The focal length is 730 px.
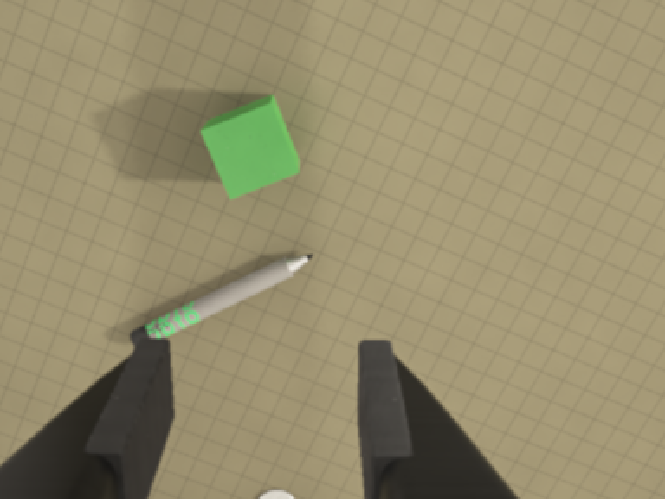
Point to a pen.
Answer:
[220, 298]

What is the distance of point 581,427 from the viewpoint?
1.397ft

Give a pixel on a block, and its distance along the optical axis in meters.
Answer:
(250, 146), 0.329 meters

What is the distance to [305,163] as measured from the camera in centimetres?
36.8

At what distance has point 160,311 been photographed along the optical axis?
389 mm

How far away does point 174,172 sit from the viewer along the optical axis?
0.37 m

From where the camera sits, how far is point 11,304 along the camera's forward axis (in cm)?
38.3

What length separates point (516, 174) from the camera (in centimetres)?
37.6

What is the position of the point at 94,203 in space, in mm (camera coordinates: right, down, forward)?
(-122, -24, 369)

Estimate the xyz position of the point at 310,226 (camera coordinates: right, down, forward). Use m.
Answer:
(-0.011, -0.012, 0.379)

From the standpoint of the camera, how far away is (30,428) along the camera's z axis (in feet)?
1.34

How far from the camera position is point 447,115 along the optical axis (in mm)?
365
